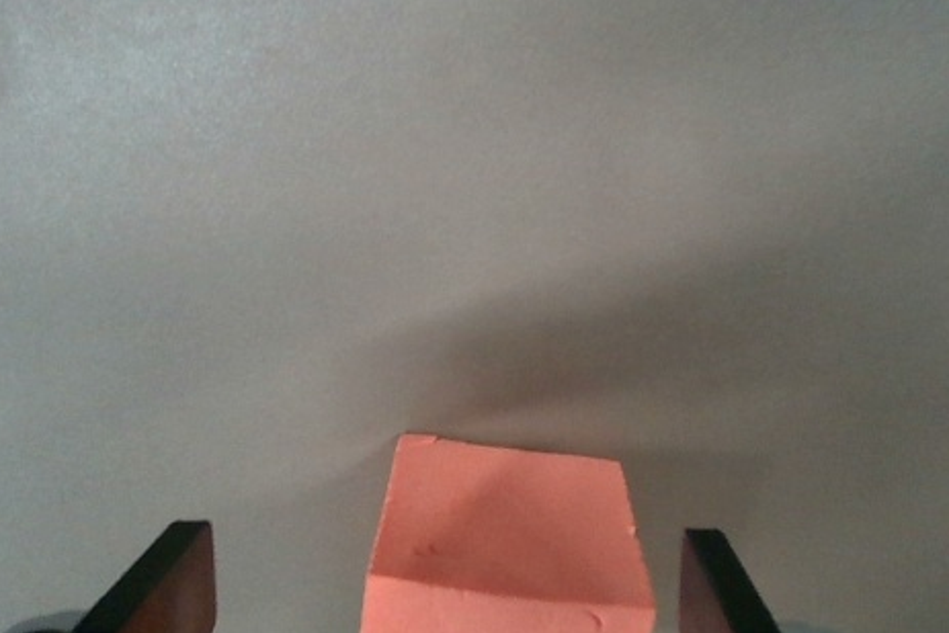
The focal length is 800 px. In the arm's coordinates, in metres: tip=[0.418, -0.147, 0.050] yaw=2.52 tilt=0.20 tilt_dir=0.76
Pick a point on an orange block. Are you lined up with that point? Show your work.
Orange block: at (503, 609)
Where the gripper would land: (452, 543)
Error right in the picture ≈ 0.012 m
Error up in the picture ≈ -0.008 m
Picture right, in the arm's axes = (cos(yaw), sin(yaw)) = (cos(2.52), sin(2.52)) = (-0.813, 0.582)
Picture up, in the arm's axes = (-sin(yaw), cos(yaw)) = (-0.582, -0.813)
Move = error right × picture right + error up × picture up = 0.012 × (-0.813, 0.582) + (-0.008) × (-0.582, -0.813) = (-0.005, 0.013) m
Target = tip + move = (0.418, -0.147) + (-0.005, 0.013) = (0.413, -0.134) m
Distance to move = √((-0.005)² + 0.013²) = 0.014 m
Lined up (within 0.02 m)? 0.014 < 0.02, so yes
